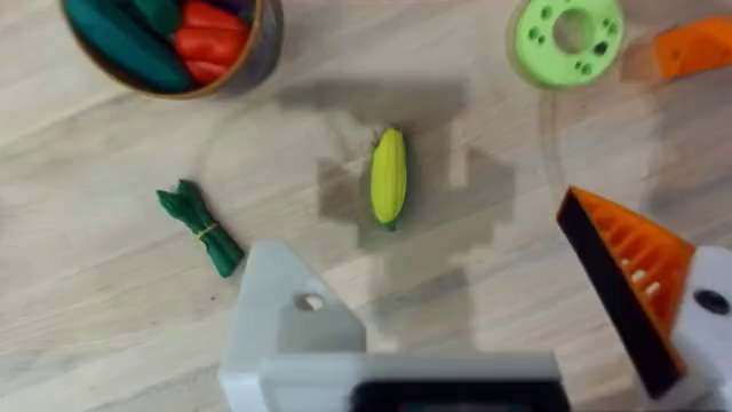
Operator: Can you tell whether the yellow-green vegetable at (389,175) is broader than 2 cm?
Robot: yep
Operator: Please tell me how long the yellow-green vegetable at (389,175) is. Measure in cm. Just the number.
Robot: 9.3
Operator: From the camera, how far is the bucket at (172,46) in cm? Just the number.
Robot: 34.1
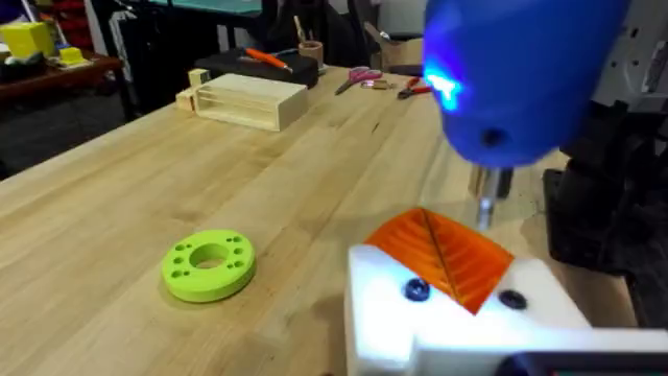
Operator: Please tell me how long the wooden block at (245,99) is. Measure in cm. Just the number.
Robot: 21.5
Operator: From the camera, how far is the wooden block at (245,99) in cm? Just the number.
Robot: 68.4
